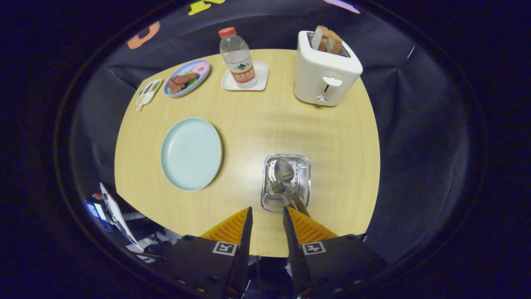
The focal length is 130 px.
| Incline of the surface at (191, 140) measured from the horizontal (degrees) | 4 |
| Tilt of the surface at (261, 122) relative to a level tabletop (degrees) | 0 |
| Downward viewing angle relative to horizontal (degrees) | 80 |
